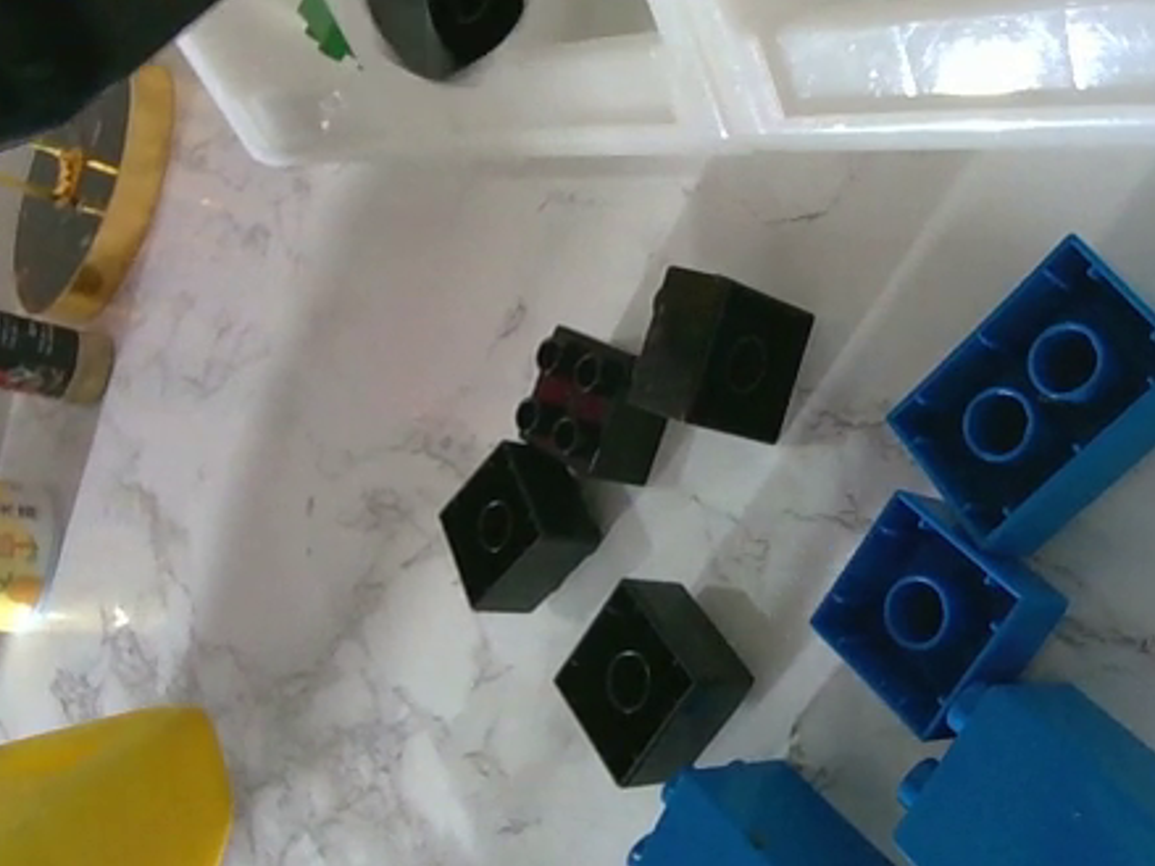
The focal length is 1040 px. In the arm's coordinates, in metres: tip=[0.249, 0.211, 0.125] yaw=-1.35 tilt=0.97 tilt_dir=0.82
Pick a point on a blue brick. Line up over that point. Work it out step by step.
Blue brick: at (1072, 846)
Spot straight below the gripper: (1098, 745)
Offset right in the image ≈ -0.003 m
Offset up in the image ≈ -0.014 m
Image right, in the arm's axes = (cos(yaw), sin(yaw)) = (cos(-1.35), sin(-1.35)) = (0.219, -0.976)
Image up, in the arm's axes = (-sin(yaw), cos(yaw)) = (0.976, 0.219)
Move = offset right * image right + offset up * image up = -0.003 * (0.219, -0.976) + (-0.014) * (0.976, 0.219) = (-0.014, 0.000) m
New position = tip + move = (0.249, 0.211) + (-0.014, 0.000) = (0.235, 0.211) m
Length of the move = sqrt((-0.014)^2 + 0.000^2) = 0.014 m
Lined up before the move (within 0.02 m)? 0.014 < 0.02, so yes
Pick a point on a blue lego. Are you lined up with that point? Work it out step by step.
Blue lego: at (1072, 380)
Spot straight below the gripper: (1098, 745)
Offset right in the image ≈ -0.002 m
Offset up in the image ≈ 0.060 m
Image right, in the arm's axes = (cos(yaw), sin(yaw)) = (cos(-1.35), sin(-1.35)) = (0.219, -0.976)
Image up, in the arm's axes = (-sin(yaw), cos(yaw)) = (0.976, 0.219)
Move = offset right * image right + offset up * image up = -0.002 * (0.219, -0.976) + 0.060 * (0.976, 0.219) = (0.058, 0.015) m
New position = tip + move = (0.249, 0.211) + (0.058, 0.015) = (0.307, 0.226) m
Length of the move = sqrt(0.058^2 + 0.015^2) = 0.060 m
Lined up (within 0.02 m)? 0.060 >= 0.02, so no
